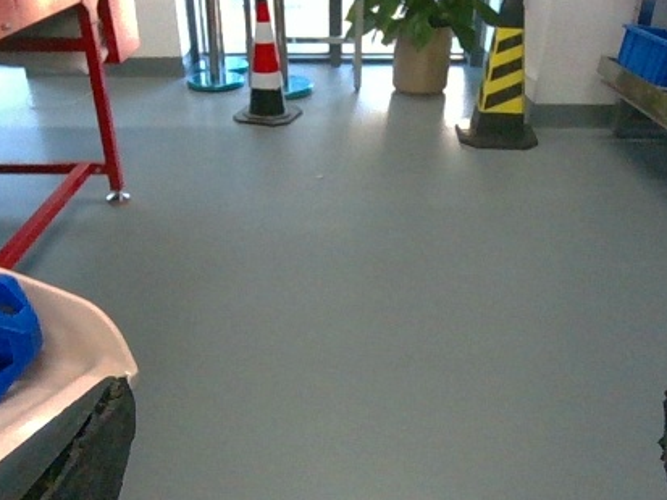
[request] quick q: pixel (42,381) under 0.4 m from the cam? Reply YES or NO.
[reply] YES
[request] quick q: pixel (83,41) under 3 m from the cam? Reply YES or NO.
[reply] YES
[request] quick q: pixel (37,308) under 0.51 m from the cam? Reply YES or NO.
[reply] YES
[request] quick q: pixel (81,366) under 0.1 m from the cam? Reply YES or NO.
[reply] NO
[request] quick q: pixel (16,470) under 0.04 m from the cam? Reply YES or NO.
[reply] NO
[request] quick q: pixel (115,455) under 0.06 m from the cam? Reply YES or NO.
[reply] NO
